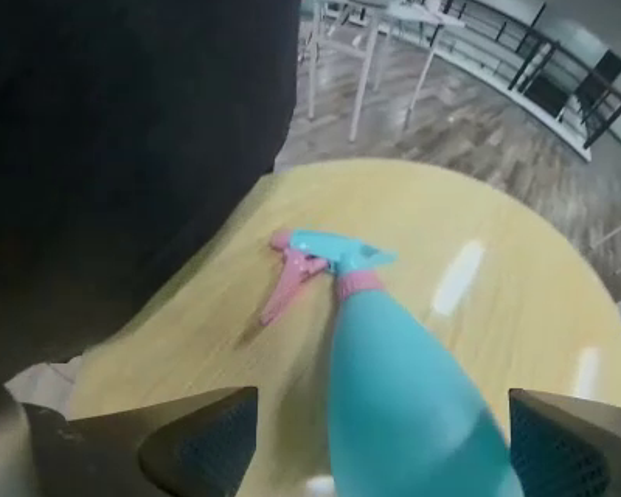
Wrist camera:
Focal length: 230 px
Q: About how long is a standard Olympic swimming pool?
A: 50 metres
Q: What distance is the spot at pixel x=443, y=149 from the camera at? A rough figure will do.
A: 1621 millimetres
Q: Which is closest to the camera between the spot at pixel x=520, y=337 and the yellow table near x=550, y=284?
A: the spot at pixel x=520, y=337
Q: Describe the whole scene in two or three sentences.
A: A turquoise spray bottle with a pink trigger is on a round, light wood-coloured table, between the two dark jaws of a gripper. A large dark shape fills the upper left. In the background there is a grey wood-look floor, some white-legged furniture and a dark railing.
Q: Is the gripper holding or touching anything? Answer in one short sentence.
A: The gripper's jaws are open on either side of a spray bottle, and it does not appear to be gripped yet.
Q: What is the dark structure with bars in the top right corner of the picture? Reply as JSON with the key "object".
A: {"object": "railing"}
